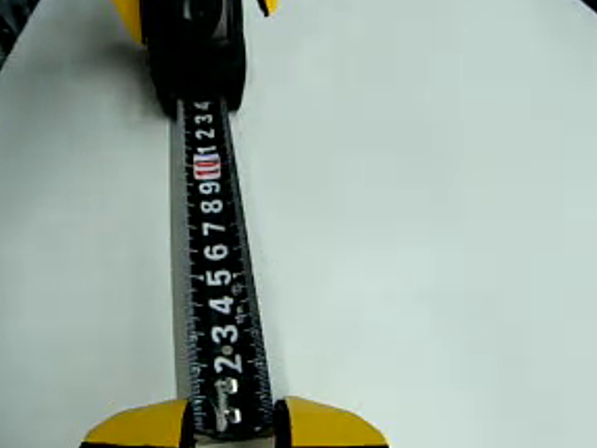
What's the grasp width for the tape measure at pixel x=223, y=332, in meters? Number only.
0.022
